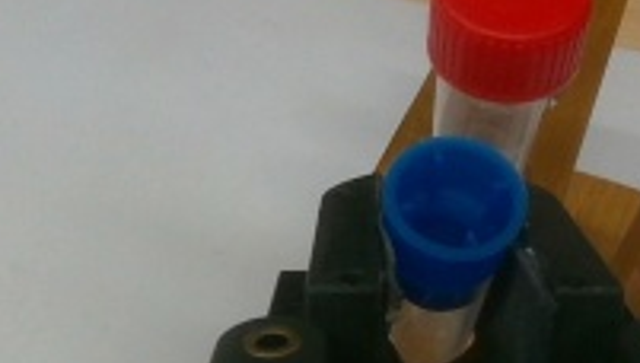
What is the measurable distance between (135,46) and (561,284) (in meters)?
0.26

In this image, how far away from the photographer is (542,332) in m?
0.07

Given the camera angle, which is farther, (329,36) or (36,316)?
(329,36)

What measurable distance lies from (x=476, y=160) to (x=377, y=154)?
17.9 cm

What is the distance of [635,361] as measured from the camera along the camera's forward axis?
0.07 meters

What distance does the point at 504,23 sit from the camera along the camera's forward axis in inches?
3.36

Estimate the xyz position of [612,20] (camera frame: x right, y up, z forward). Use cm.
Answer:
(6.8, 3.8, 15.8)

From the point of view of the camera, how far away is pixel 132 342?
207 millimetres

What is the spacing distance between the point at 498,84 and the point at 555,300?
2.4 cm

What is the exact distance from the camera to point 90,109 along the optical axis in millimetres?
273

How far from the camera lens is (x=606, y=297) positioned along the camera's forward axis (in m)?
0.07

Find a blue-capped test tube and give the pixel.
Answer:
(453, 214)

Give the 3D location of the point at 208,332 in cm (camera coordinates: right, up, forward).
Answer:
(-3.3, -4.5, 20.7)

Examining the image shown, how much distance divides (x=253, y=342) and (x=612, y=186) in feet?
0.57

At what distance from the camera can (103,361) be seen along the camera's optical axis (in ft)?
0.67

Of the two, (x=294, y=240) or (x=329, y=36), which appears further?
(x=329, y=36)

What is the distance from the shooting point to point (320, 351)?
0.07 metres
